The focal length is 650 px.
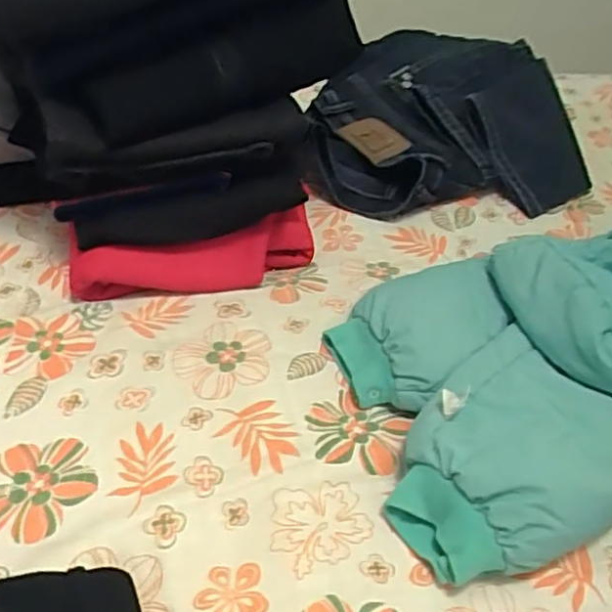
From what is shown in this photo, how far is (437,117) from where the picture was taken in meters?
0.781

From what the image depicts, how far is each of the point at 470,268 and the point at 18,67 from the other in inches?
18.70

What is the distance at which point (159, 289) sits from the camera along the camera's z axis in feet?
2.086

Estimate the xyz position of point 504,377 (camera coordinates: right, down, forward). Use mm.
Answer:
(166, 60, 541)

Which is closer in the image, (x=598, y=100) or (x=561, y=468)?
(x=561, y=468)

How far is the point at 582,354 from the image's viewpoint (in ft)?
1.765

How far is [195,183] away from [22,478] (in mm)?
301

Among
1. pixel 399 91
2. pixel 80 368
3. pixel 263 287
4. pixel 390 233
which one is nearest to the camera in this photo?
pixel 80 368

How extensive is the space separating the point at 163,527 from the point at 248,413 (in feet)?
0.373

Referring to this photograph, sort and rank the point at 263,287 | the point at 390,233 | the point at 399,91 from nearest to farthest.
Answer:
the point at 263,287
the point at 390,233
the point at 399,91

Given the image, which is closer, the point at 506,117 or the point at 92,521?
the point at 92,521

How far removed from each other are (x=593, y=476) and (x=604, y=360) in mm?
104

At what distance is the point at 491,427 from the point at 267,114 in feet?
1.115

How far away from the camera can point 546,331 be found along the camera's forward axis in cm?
56.0

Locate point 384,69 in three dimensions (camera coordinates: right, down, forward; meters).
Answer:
(0.108, -0.324, 0.888)

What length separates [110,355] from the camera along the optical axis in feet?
1.901

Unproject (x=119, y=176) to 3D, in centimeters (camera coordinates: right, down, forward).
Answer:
(-17.3, -12.0, 60.1)

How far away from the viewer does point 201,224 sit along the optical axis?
643 millimetres

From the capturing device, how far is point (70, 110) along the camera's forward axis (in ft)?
1.891

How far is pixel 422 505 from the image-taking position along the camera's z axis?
0.476 meters

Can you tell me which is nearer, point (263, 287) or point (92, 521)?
point (92, 521)

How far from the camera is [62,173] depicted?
57.1 cm

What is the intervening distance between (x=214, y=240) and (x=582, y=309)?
341mm
